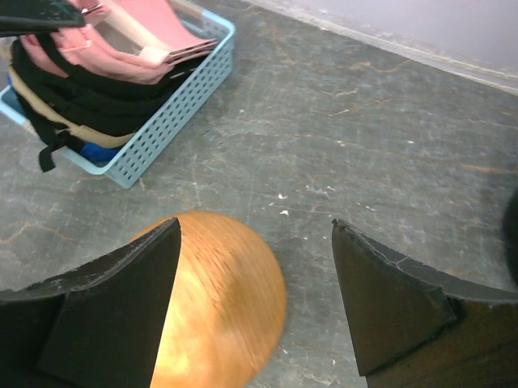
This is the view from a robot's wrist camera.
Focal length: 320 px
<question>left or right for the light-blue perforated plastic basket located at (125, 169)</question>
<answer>left</answer>
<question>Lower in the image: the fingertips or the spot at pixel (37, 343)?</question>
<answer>the spot at pixel (37, 343)</answer>
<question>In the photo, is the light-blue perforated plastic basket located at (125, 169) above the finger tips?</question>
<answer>yes</answer>
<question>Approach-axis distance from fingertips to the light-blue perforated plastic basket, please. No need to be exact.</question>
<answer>218 millimetres</answer>
